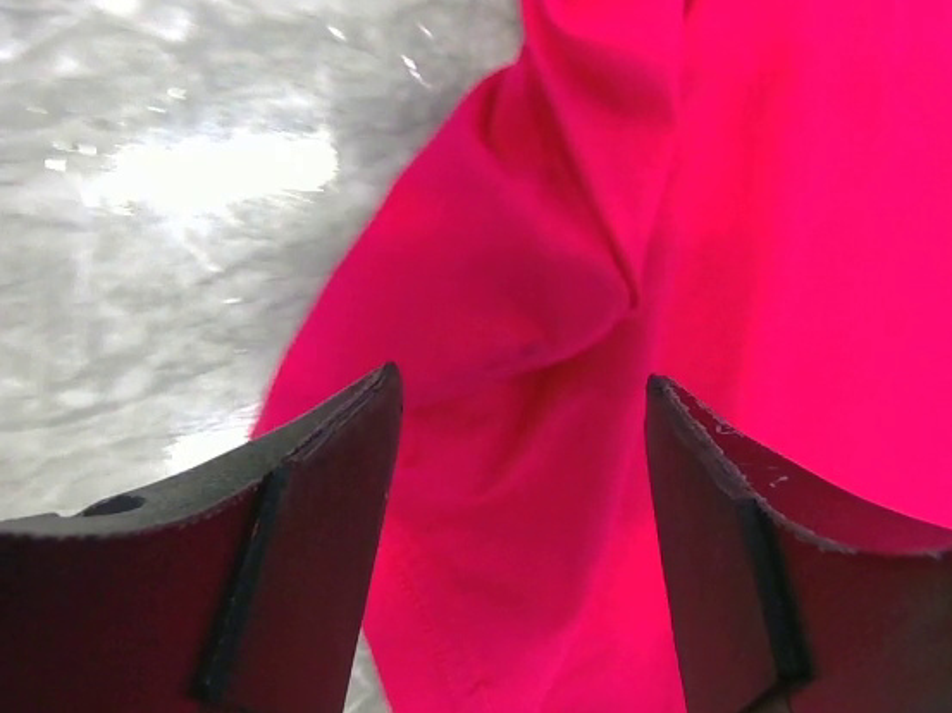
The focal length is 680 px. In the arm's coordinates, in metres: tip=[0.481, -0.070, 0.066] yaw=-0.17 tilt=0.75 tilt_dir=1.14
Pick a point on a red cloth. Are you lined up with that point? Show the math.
Red cloth: pixel (778, 164)
Where the gripper would land if lowered vertically: (498, 353)
Offset right in the picture ≈ 0.084 m
Offset up in the picture ≈ 0.052 m
Picture right, in the arm's axes = (cos(yaw), sin(yaw)) = (cos(-0.17), sin(-0.17)) = (0.986, -0.169)
Picture up, in the arm's axes = (-sin(yaw), cos(yaw)) = (0.169, 0.986)
Move = offset right × picture right + offset up × picture up = 0.084 × (0.986, -0.169) + 0.052 × (0.169, 0.986) = (0.092, 0.037) m
Goal = tip + move = (0.481, -0.070) + (0.092, 0.037) = (0.573, -0.033) m
Distance to move = √(0.092² + 0.037²) = 0.099 m
Lined up (within 0.02 m)? 0.099 ≥ 0.02, so no
